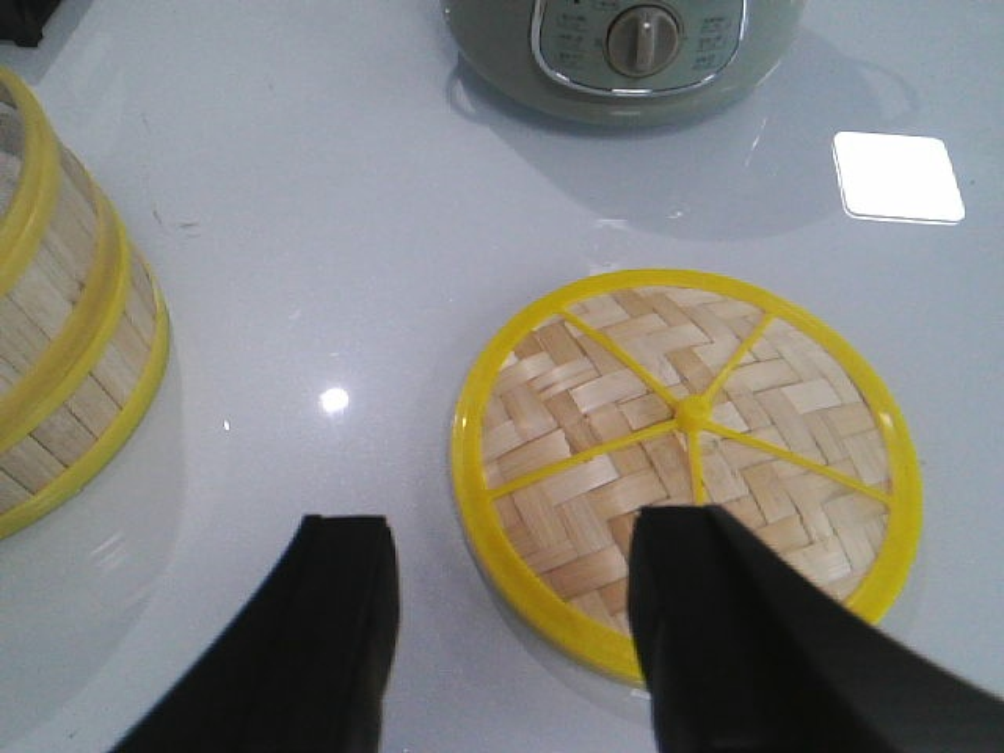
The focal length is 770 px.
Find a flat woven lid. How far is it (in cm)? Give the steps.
Location: (686, 455)
Endpoints: (461, 515), (899, 410)
Span in pixels = √((899 - 461)² + (515 - 410)²) = 450 px
Physical span ≈ 22.1 cm
Distance from the camera = focal length × physical span / span in pixels = 770 × 22.1 / 450 = 37.8 cm
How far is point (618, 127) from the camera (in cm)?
52.3
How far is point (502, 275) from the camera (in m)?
0.453
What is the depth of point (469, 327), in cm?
43.2
